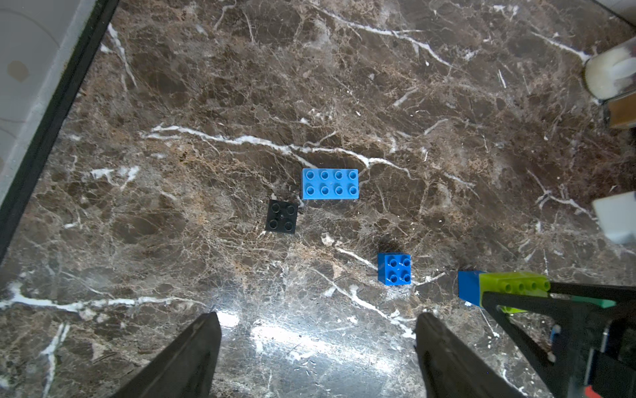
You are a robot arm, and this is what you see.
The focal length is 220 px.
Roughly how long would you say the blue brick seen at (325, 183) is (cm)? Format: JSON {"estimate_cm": 6.3}
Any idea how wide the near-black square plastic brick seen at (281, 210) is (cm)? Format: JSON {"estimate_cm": 3.1}
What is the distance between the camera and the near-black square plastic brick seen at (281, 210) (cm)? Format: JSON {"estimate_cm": 23.7}
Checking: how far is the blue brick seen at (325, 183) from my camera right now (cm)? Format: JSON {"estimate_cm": 24.6}
